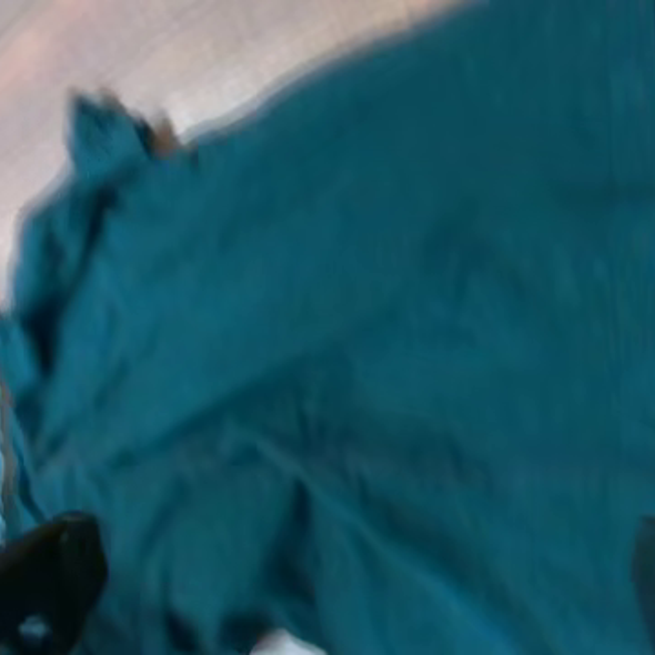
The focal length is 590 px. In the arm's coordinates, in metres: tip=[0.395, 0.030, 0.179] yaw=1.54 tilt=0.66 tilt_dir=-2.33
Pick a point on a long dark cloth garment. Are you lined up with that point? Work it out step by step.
Long dark cloth garment: pixel (350, 348)
Where the gripper would land if it went straight down: (585, 404)
Gap right in the image ≈ -0.123 m
Gap up in the image ≈ 0.021 m
Image right, in the arm's axes = (cos(yaw), sin(yaw)) = (cos(1.54), sin(1.54)) = (0.031, 1.000)
Image up, in the arm's axes = (-sin(yaw), cos(yaw)) = (-1.000, 0.031)
Move = gap right × image right + gap up × image up = -0.123 × (0.031, 1.000) + 0.021 × (-1.000, 0.031) = (-0.025, -0.122) m
New position = tip + move = (0.395, 0.030) + (-0.025, -0.122) = (0.370, -0.092) m
Length of the move = √((-0.025)² + (-0.122)²) = 0.125 m
Lined up (within 0.02 m)? 0.125 ≥ 0.02, so no
